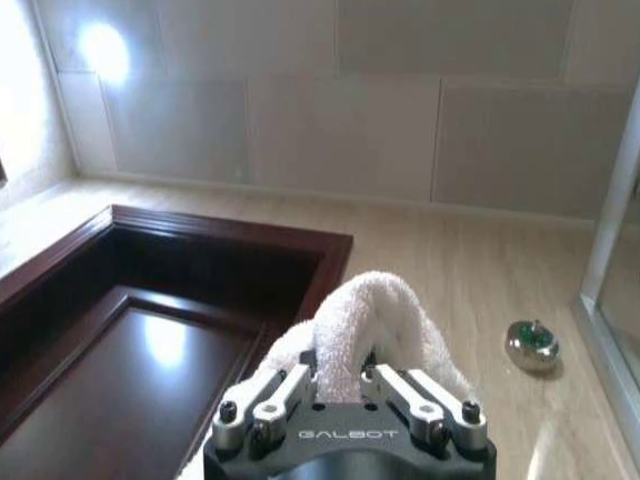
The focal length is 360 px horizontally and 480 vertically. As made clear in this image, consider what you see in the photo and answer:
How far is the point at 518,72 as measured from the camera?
94.2cm

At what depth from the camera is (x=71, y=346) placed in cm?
90.7

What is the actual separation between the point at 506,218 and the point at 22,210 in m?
1.632

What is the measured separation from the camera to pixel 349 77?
3.501ft

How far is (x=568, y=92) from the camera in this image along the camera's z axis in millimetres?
925

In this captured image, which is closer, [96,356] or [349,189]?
[96,356]

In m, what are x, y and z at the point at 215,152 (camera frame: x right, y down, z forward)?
(-0.374, -0.233, 1.280)

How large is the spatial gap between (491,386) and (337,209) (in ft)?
2.115

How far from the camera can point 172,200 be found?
127.8 cm

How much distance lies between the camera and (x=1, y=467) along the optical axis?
671mm

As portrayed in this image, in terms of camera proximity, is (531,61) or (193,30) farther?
(193,30)

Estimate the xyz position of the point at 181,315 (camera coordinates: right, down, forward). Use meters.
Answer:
(-0.384, 0.156, 0.993)

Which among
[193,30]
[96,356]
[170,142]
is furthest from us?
[170,142]

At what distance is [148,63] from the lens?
1.239m

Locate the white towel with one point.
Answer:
(368, 321)

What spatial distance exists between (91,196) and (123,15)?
1.656 ft

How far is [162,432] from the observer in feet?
2.341

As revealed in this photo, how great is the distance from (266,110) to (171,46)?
359 millimetres
